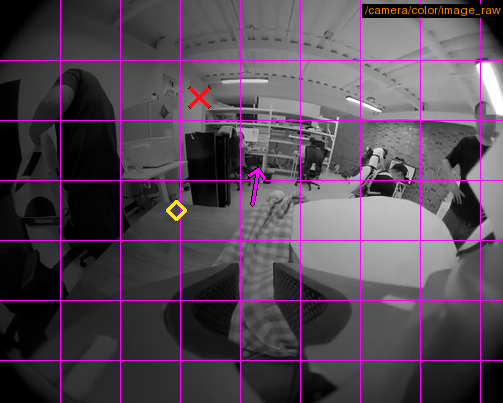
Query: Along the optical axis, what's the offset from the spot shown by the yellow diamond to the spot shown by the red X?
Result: 217 centimeters
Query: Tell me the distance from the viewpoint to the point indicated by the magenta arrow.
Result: 319 centimeters
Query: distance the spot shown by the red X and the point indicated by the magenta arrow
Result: 244 centimeters
